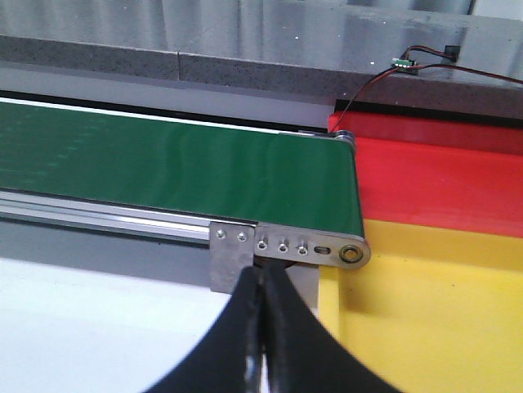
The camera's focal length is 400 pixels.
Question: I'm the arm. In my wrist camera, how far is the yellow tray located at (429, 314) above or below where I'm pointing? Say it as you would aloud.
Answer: one hundred thirty millimetres down

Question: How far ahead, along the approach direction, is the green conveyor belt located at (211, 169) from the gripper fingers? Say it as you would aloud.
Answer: two hundred thirty millimetres

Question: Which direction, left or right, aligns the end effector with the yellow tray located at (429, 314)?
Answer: right

